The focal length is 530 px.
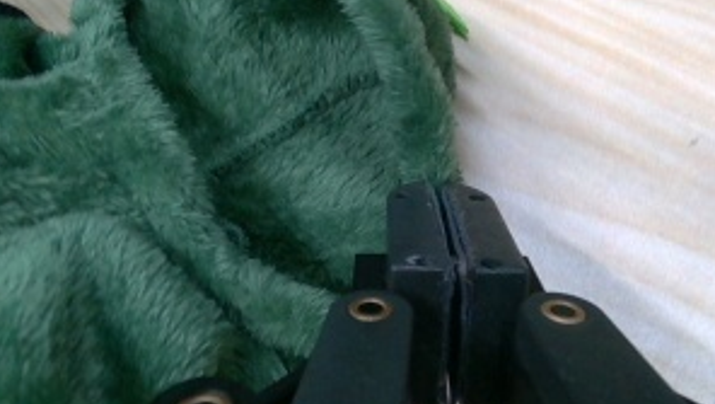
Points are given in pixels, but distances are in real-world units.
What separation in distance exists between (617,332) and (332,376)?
3.6cm

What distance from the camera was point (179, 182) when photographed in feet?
0.380

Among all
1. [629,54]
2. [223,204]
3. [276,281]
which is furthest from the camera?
[629,54]

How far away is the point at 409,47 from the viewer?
11.3 centimetres

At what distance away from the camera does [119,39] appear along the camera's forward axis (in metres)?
0.138

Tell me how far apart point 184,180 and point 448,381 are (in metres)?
0.071

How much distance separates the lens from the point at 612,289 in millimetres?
127

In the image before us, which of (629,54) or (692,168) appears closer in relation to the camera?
(692,168)

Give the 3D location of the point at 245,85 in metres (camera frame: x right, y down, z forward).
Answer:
(-0.030, -0.031, 0.143)

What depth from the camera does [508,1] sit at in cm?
17.8

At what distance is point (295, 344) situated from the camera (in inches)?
3.98

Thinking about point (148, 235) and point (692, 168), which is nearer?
point (148, 235)

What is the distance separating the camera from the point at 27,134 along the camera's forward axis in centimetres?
12.3

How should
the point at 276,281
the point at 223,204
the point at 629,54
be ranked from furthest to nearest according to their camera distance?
the point at 629,54 > the point at 223,204 > the point at 276,281

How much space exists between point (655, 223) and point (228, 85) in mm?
119

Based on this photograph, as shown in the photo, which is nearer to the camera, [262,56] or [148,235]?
[148,235]

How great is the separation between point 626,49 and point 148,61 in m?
0.143

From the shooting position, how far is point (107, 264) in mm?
98

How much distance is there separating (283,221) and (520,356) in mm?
79

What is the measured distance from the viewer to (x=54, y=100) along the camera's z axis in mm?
129

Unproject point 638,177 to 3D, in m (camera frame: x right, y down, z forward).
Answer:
(0.076, -0.007, 0.138)

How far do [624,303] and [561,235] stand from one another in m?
0.022

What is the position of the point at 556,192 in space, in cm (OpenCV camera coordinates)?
(5.5, -0.3, 14.2)
